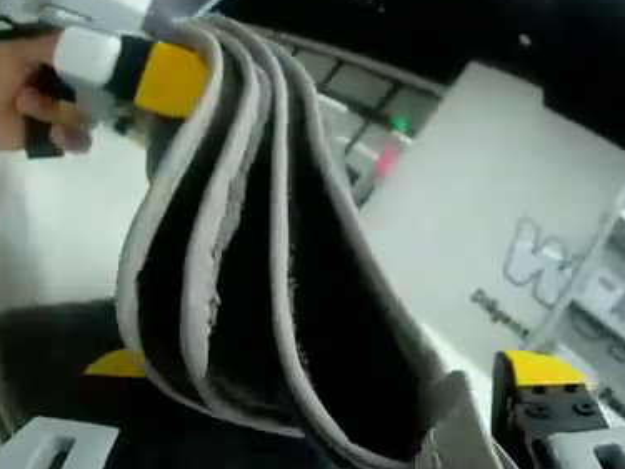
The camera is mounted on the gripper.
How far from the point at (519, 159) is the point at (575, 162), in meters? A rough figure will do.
Around 0.50 m.
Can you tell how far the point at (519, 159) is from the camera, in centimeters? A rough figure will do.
Around 247 cm.
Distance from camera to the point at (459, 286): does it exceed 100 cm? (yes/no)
Yes.
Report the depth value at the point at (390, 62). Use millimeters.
Around 3750 mm.
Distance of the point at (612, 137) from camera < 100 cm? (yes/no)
No.
